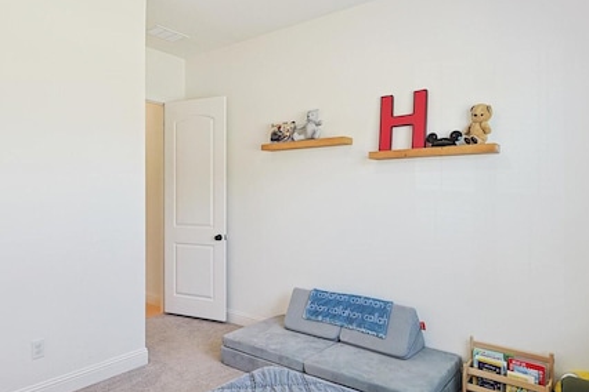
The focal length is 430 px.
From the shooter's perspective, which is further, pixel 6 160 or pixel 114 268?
pixel 114 268

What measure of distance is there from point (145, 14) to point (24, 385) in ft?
9.21

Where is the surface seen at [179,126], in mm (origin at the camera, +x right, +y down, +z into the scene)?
(-1226, -735, 4454)

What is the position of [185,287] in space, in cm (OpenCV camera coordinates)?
(-115, 96, 440)

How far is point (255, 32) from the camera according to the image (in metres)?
3.96

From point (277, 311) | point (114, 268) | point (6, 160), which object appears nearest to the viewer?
point (6, 160)

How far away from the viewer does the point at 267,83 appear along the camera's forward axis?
13.2 ft

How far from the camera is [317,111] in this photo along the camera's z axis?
11.9ft

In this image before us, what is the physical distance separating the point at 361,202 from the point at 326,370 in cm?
133

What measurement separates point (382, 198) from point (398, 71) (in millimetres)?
952

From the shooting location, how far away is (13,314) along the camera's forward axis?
2.43 metres

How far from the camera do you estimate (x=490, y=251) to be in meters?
2.87

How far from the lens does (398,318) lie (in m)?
2.97

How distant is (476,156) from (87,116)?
8.58ft

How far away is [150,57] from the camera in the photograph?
14.1ft

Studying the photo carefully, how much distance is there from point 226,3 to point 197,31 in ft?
2.11

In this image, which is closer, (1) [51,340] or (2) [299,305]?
(1) [51,340]

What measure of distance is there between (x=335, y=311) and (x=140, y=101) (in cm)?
216

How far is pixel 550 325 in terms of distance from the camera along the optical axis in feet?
8.76

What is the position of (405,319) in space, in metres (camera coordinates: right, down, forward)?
(0.74, 0.84, 2.94)

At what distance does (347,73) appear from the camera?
3512mm

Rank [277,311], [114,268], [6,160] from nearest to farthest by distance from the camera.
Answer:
[6,160]
[114,268]
[277,311]
